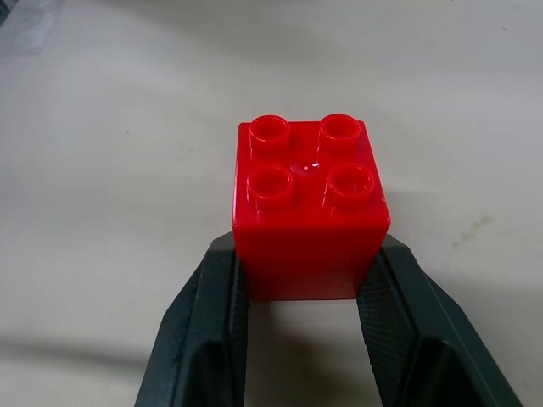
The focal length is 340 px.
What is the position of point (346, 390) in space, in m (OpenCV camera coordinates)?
(0.020, 0.046, 0.082)

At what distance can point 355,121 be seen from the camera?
0.266 feet

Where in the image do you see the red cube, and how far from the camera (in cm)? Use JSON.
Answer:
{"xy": [310, 203], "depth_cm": 6.9}

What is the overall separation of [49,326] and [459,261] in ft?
0.405

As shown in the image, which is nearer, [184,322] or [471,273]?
[184,322]

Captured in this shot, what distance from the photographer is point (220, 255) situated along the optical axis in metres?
0.075

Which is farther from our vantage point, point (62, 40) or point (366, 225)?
point (62, 40)

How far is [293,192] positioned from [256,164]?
1.3cm

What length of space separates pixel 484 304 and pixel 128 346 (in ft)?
0.332

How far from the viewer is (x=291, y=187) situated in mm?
68

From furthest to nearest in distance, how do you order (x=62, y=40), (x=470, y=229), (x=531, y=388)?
(x=62, y=40), (x=470, y=229), (x=531, y=388)

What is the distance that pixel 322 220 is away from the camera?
0.218ft

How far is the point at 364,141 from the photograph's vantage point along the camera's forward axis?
8.2 centimetres

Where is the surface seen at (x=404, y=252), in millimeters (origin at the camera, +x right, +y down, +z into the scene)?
(31, 11, 74)

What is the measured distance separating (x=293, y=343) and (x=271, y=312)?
10 millimetres

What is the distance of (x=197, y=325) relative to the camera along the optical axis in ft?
0.199

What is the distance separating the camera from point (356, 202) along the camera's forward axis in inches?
2.61

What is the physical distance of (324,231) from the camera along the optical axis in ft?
0.219
